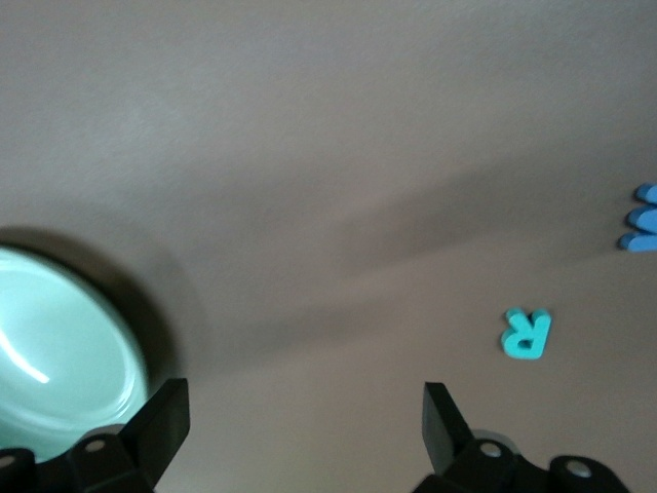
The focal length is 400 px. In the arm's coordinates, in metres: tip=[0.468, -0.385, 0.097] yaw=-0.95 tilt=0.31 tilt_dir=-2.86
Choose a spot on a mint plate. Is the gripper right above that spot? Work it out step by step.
Mint plate: at (62, 349)
Spot straight below the gripper: (332, 284)
Offset right in the image ≈ -0.211 m
Offset up in the image ≈ -0.063 m
Image right, in the arm's axes = (cos(yaw), sin(yaw)) = (cos(-0.95), sin(-0.95)) = (0.582, -0.813)
Image up, in the arm's axes = (-sin(yaw), cos(yaw)) = (0.813, 0.582)
Move = offset right × image right + offset up × image up = -0.211 × (0.582, -0.813) + (-0.063) × (0.813, 0.582) = (-0.174, 0.135) m
Goal = tip + move = (0.468, -0.385) + (-0.174, 0.135) = (0.294, -0.250) m
Distance to move = √((-0.174)² + 0.135²) = 0.220 m
Lined up (within 0.02 m)? 0.220 ≥ 0.02, so no
